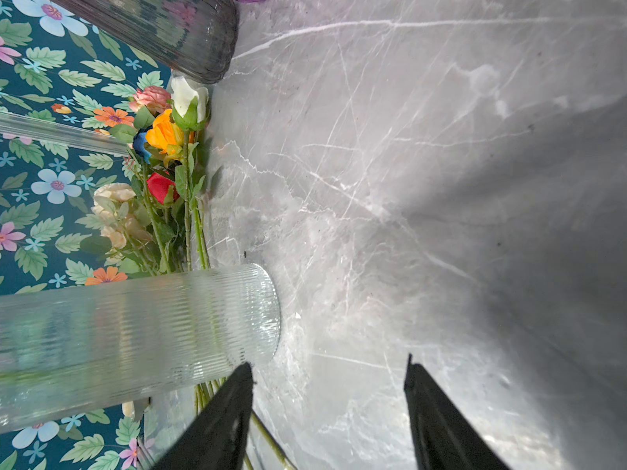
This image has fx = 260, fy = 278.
[INFO] pixel <249, 56> distance from lens (centimetres): 28
[INFO] pixel <162, 383> depth from viewpoint (centimetres): 19
[INFO] camera distance difference pixel <315, 447> vs pixel <415, 154> (centimetres): 5
[INFO] further back: pixel <273, 136> or pixel <616, 223>: pixel <273, 136>
[INFO] pixel <463, 440> distance from lens (centimetres): 6
[INFO] pixel <162, 383> distance from pixel <616, 223> (centimetres): 25
